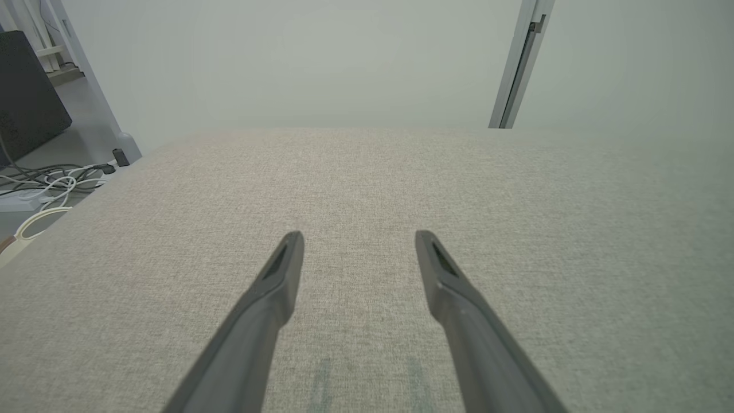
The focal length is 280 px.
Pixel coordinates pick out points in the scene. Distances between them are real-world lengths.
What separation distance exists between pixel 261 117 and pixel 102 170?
784 mm

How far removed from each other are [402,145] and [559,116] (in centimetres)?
58.3

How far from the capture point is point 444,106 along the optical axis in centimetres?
68.5

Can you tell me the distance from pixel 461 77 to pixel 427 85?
3.08 inches

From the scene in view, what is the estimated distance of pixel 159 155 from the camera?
373 mm

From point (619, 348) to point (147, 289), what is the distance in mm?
299

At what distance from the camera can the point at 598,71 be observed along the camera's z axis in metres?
0.632

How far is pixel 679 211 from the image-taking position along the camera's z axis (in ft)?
0.816

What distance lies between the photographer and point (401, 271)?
19.5 centimetres

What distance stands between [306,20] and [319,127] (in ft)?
0.744

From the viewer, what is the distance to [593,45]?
60.0 cm

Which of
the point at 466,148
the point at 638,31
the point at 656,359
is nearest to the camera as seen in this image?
the point at 656,359

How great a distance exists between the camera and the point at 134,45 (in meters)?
0.591

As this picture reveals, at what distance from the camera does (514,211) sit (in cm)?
24.3

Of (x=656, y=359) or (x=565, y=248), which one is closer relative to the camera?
(x=656, y=359)

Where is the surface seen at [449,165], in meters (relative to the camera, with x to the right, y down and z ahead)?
(0.089, -0.059, 0.308)

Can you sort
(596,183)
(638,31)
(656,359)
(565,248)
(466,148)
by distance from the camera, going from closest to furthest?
(656,359)
(565,248)
(596,183)
(466,148)
(638,31)

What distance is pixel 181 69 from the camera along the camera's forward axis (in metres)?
0.625

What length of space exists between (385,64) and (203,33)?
39.5cm

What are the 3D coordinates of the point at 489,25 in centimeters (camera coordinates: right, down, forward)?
(25.6, -40.8, 58.0)

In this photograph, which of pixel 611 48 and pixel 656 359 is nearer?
pixel 656 359

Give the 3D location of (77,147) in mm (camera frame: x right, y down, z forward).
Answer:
(-1394, -346, 1282)

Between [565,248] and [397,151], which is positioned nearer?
[565,248]
